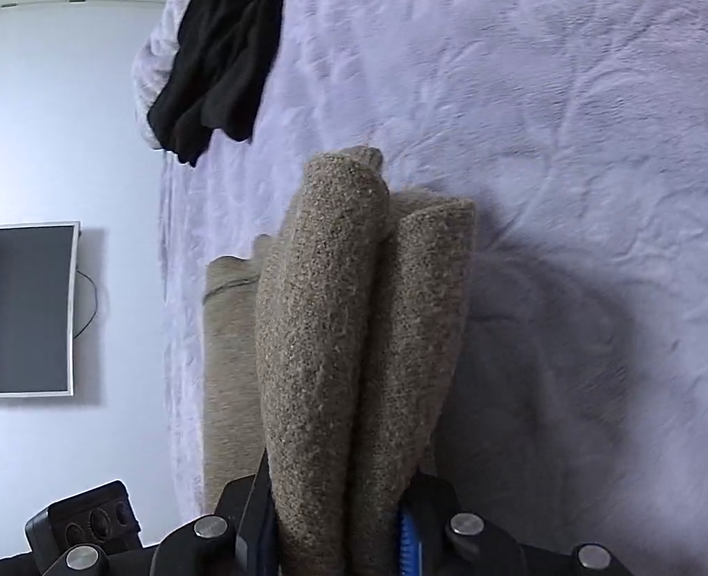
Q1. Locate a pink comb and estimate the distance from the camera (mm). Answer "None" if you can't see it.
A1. None

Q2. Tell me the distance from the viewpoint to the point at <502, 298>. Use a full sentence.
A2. From the viewpoint of this photo, the point at <502, 298> is 170 mm away.

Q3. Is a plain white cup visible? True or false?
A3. False.

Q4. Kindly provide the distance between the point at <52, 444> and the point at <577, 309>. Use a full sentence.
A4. The distance from the point at <52, 444> to the point at <577, 309> is 1781 mm.

